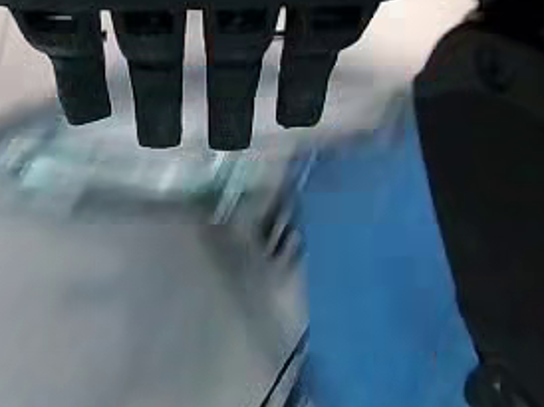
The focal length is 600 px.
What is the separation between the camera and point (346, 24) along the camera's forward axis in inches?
3.96

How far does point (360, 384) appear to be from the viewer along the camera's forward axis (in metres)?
0.501

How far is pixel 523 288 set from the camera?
0.067 meters

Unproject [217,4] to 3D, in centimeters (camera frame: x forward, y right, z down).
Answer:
(7.8, -0.7, -2.6)

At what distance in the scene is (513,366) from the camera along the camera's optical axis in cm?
7.5

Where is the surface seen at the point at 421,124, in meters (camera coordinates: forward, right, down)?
(0.067, 0.016, -0.008)

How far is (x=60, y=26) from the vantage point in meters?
0.111

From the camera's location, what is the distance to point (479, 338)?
7.9 cm

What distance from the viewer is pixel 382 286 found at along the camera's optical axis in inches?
19.64

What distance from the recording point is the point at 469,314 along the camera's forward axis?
0.255 feet

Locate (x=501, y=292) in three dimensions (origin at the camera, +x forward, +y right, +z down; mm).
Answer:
(70, 25, 10)

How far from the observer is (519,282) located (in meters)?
0.067
